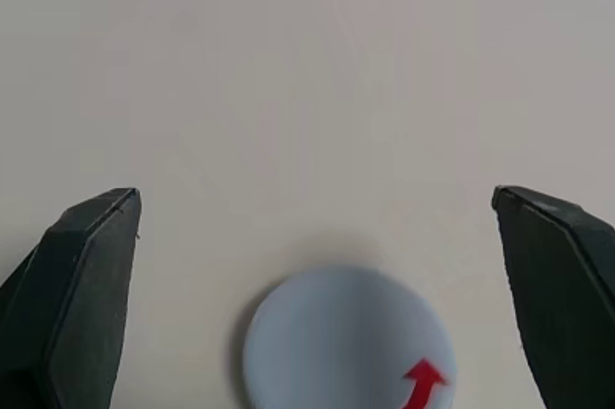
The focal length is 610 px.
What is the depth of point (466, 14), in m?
0.236
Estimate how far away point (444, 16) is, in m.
0.235
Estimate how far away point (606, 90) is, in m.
0.210
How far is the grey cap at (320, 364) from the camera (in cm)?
15.2
